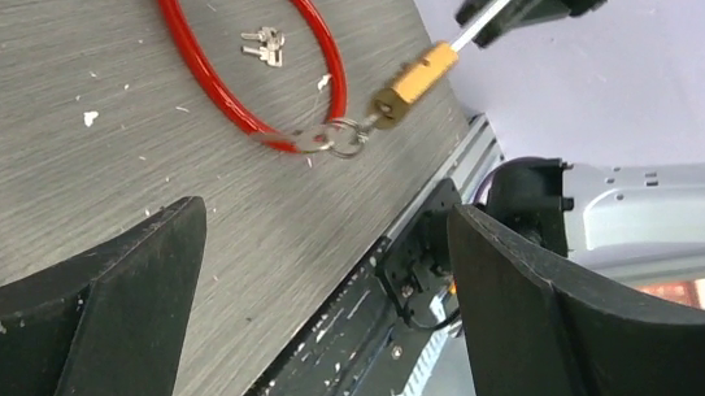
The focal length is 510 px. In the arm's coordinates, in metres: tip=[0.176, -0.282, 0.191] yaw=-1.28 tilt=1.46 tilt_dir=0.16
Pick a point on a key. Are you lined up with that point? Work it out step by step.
Key: pixel (343, 139)
Where the gripper would land if lowered straight down: (61, 300)
Gap right in the picture ≈ 0.007 m
Gap up in the picture ≈ 0.027 m
Picture right, in the arm's axes = (cos(yaw), sin(yaw)) = (cos(-1.28), sin(-1.28)) = (0.287, -0.958)
Picture up, in the arm's axes = (-sin(yaw), cos(yaw)) = (0.958, 0.287)
Move = gap right * picture right + gap up * picture up = 0.007 * (0.287, -0.958) + 0.027 * (0.958, 0.287) = (0.028, 0.001) m
Goal = tip + move = (0.176, -0.282) + (0.028, 0.001) = (0.204, -0.281) m
Length of the move = sqrt(0.028^2 + 0.001^2) = 0.028 m
Lined up (within 0.02 m)? 0.028 >= 0.02, so no
